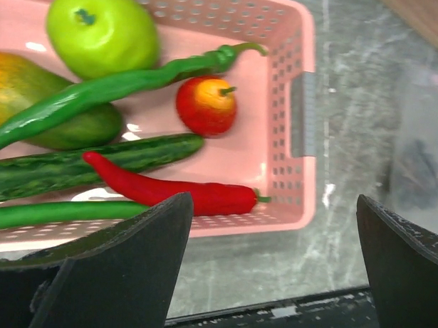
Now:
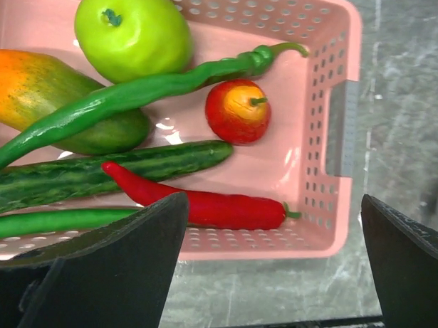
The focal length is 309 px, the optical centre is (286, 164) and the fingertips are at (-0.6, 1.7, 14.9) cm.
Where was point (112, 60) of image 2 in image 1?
[85, 57]
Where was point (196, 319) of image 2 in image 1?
[179, 307]
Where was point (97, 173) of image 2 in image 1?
[77, 165]
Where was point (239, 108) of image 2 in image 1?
[210, 98]
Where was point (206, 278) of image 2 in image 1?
[187, 267]
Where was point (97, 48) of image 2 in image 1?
[71, 45]
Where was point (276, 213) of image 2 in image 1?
[249, 198]
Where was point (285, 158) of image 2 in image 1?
[253, 148]
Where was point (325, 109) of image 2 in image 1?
[287, 101]
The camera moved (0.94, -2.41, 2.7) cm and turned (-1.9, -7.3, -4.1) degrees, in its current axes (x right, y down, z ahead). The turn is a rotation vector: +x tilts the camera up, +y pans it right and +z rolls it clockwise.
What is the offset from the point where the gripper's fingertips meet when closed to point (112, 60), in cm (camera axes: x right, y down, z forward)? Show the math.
Same point in image 1: (85, 57)
Lens distortion: small
With the camera's turn undone = (85, 57) rotated by (1.9, 7.3, 4.1) degrees = (143, 41)
Parallax in x = 143 − 112 = 31 px
Pixels from centre = 143 − 286 = -143 px
Depth = (focal length × move right − pixels from centre × move ahead) / parallax = (309 × 0.94 − (-143) × 2.7) / 31 = (290.46 − (-386.1)) / 31 = 676.56 / 31 = 21.8 cm
Right of the camera ≈ -12.5 cm
Down from the camera ≈ -7.5 cm
Offset = (right, down, depth) − fingertips = (-12.5, -7.5, 21.8) − (-0.6, 1.7, 14.9) = (-11.9, -9.2, 6.9) cm
Would closing now pinch that exact spot? no
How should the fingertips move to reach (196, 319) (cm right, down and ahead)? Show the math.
Same point in image 1: (179, 307)
Lens distortion: small
With the camera's turn undone = (179, 307) rotated by (1.9, 7.3, 4.1) degrees = (214, 284)
Parallax in y = 284 − 319 = -35 px
Pixels from centre = 284 − 164 = 120 px
Depth = (focal length × move down − pixels from centre × move ahead) / parallax = (309 × (-2.41) − 120 × 2.7) / (-35) = (-744.69 − 324) / (-35) = -1068.69 / (-35) = 30.5 cm
Right of the camera ≈ -9.0 cm
Down from the camera ≈ 15.4 cm
Offset = (right, down, depth) − fingertips = (-9.0, 15.4, 30.5) − (-0.6, 1.7, 14.9) = (-8.4, 13.7, 15.6) cm
Would closing now pinch that exact spot? no
